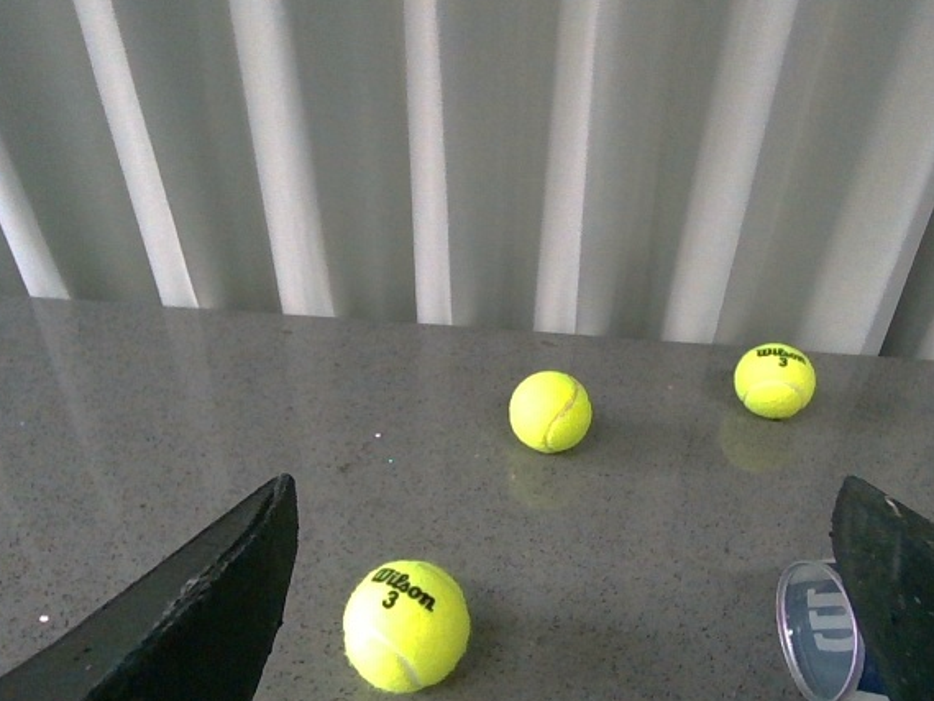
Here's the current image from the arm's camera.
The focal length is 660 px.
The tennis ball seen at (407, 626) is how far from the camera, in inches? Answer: Around 13.0 inches.
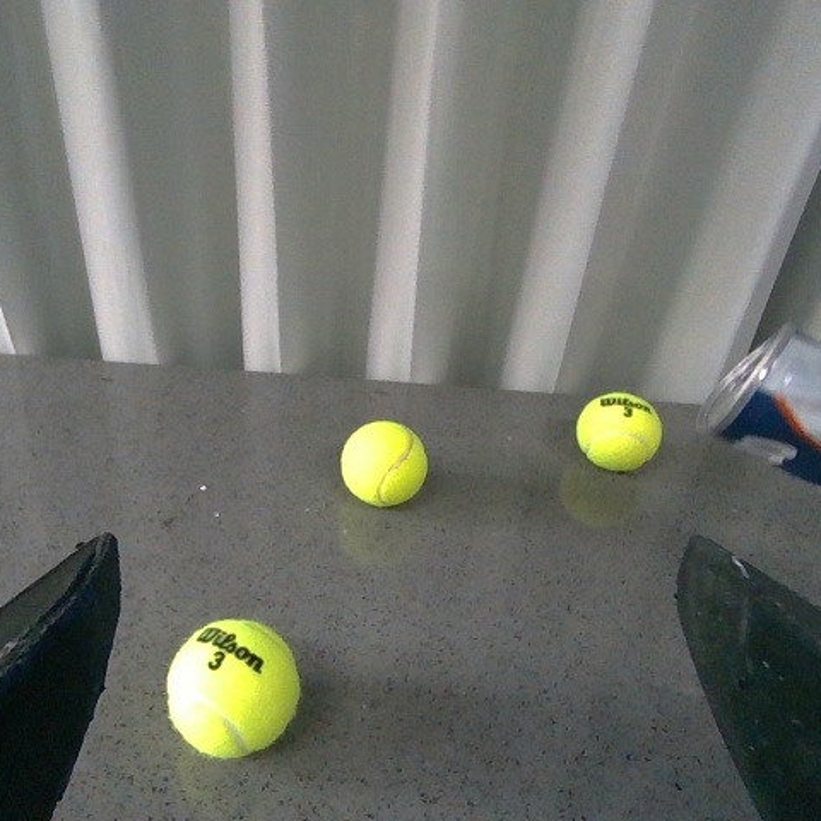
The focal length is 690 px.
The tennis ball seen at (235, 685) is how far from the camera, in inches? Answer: Around 12.9 inches.
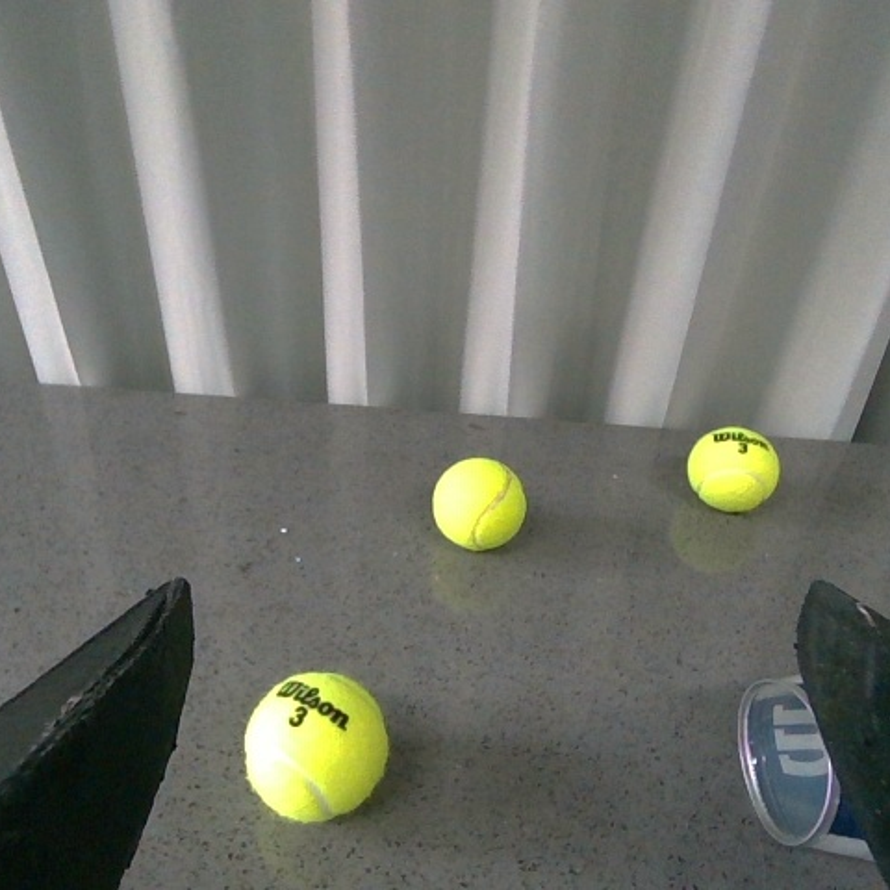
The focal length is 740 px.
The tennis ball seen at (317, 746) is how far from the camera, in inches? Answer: Around 13.0 inches.
